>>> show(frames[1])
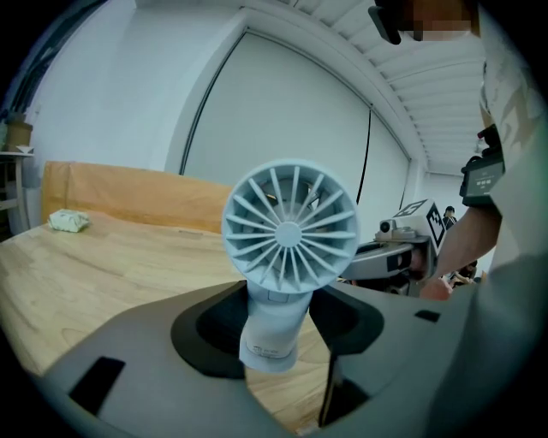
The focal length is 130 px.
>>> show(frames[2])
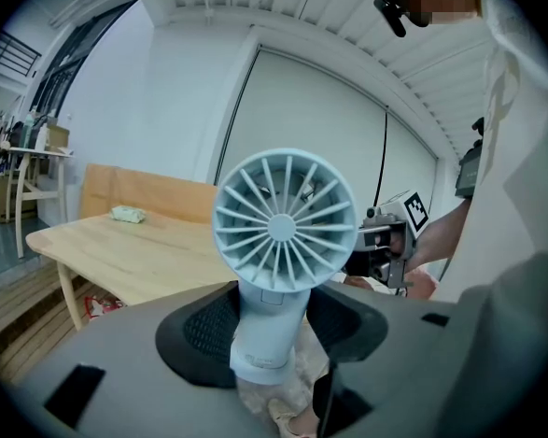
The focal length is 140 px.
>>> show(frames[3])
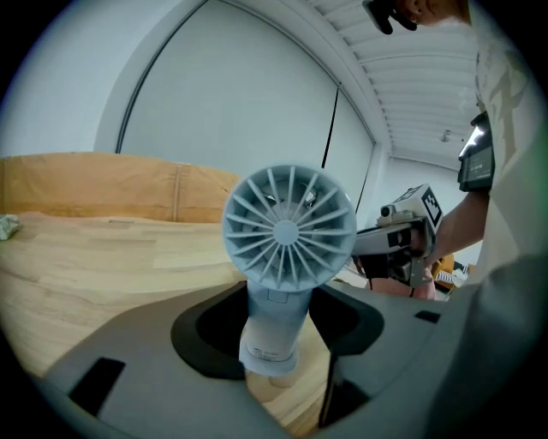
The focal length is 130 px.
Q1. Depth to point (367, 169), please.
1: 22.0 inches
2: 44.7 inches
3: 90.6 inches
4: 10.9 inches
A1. 3

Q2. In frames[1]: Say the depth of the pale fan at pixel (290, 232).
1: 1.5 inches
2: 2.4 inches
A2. 2

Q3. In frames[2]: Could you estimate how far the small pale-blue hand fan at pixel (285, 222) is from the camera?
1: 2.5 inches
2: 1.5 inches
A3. 1

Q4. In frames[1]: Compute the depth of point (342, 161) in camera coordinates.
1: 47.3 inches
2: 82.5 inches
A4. 1

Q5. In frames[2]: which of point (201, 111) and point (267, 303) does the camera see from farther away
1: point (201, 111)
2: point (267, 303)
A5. 1

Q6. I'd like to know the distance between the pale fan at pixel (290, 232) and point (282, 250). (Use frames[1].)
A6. 0.4 inches.

